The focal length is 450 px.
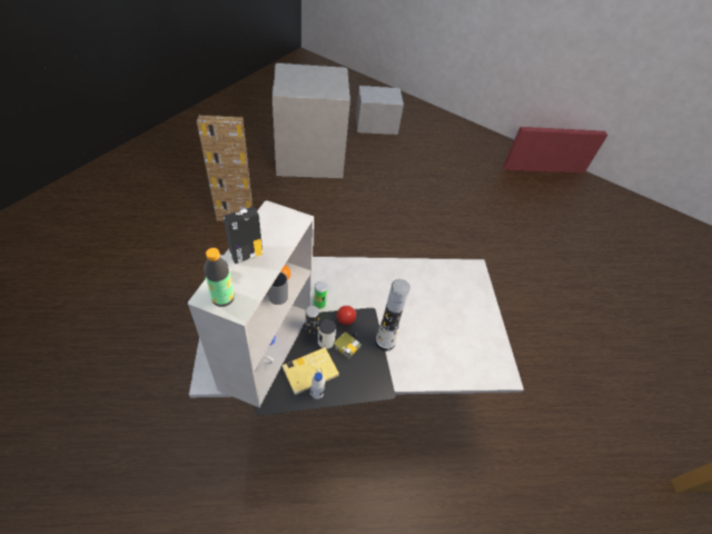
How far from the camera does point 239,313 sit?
4.023 ft

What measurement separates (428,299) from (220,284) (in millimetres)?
1097

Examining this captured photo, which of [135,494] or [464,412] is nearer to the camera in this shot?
[135,494]

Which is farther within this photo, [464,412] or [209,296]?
[464,412]

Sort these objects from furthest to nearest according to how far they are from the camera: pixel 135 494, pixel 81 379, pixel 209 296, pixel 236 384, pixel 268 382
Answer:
pixel 81 379 > pixel 135 494 > pixel 268 382 > pixel 236 384 > pixel 209 296

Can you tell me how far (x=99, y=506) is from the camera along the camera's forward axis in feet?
6.940

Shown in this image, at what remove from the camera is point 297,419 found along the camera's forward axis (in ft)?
8.063

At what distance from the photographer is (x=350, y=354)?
178.0cm

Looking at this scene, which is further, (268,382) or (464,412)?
(464,412)

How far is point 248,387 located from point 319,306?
498mm

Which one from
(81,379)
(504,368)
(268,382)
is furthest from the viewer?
(81,379)

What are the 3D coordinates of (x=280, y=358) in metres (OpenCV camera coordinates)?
(-0.292, 0.357, 1.760)

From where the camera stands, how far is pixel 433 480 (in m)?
2.331

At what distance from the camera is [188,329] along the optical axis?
2735 millimetres

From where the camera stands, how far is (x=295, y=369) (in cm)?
172.8

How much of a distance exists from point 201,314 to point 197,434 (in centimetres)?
140.0

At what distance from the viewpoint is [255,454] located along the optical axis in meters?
2.326

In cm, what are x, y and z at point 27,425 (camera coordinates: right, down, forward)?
(-167.5, 80.8, 230.8)

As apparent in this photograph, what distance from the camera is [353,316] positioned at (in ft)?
6.074

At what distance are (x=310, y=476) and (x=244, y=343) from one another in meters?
1.311

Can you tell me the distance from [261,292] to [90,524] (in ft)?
5.435

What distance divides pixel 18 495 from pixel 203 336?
1.600m

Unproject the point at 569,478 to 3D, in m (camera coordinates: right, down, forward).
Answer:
(1.129, 1.123, 2.400)
